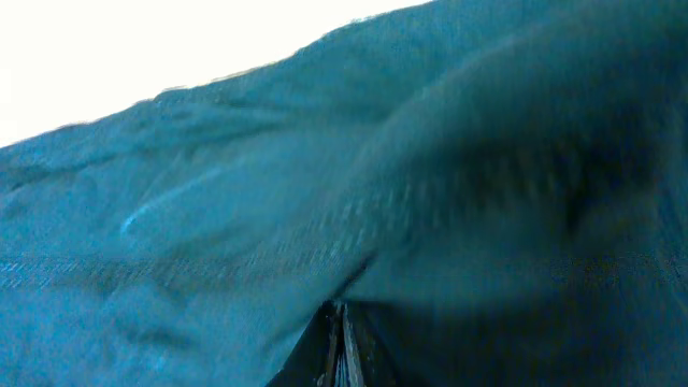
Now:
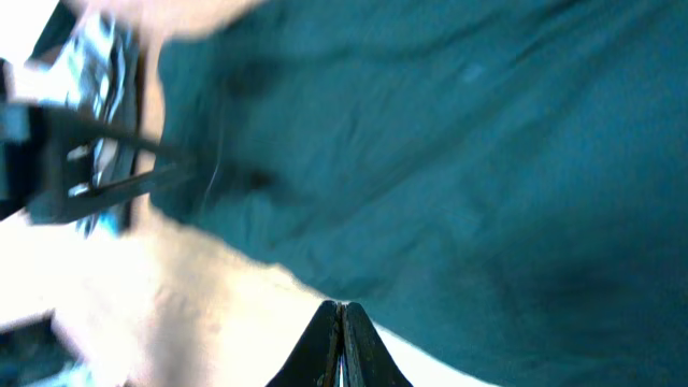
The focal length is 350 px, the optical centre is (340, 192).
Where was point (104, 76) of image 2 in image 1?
out of view
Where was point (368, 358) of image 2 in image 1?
on the gripper
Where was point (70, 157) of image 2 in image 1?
out of view
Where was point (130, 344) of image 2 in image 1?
out of view
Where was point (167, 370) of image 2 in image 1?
out of view
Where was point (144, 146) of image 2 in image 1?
moved
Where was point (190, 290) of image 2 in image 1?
out of view
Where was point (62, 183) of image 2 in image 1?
out of view
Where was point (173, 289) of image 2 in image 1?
out of view
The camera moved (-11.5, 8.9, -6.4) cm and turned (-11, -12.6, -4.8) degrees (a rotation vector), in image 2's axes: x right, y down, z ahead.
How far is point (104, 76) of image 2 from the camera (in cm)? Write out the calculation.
In image 1: out of view, so can't triangulate
Depth by eye: about 46.1 cm
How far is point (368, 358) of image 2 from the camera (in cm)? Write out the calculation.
In image 1: it moves with the camera, so can't triangulate
Depth by eye: about 6.2 cm
